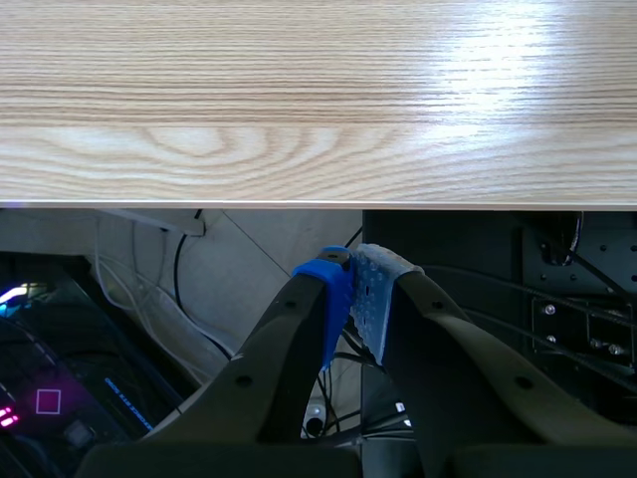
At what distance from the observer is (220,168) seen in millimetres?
178

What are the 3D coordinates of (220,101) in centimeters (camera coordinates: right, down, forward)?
(-4.7, -6.8, 18.0)

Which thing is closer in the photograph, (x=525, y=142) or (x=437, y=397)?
(x=437, y=397)

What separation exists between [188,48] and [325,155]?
8.3 cm

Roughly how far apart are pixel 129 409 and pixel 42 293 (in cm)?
32.3

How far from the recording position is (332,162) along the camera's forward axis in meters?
0.177

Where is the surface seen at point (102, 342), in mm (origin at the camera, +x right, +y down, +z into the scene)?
(-456, 197, 808)

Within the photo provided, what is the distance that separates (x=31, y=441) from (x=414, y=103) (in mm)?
826

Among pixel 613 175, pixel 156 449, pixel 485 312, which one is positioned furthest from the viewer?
pixel 485 312

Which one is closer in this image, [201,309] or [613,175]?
[613,175]

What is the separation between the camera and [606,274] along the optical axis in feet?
1.275

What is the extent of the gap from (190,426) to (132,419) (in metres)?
0.794

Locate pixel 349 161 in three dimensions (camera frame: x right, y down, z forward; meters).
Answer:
(0.013, -0.039, 0.177)

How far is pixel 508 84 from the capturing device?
0.177 metres

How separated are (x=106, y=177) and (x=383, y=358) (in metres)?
0.150

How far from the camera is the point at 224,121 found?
0.588ft

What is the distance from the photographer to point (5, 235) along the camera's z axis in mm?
937

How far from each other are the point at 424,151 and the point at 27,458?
0.806m

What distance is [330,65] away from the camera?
17.9 cm

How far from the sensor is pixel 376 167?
17.6 centimetres

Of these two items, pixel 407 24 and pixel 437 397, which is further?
pixel 407 24

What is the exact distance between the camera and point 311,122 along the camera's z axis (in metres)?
0.178

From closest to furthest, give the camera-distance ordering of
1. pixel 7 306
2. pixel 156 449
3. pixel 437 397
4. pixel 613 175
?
pixel 156 449
pixel 437 397
pixel 613 175
pixel 7 306
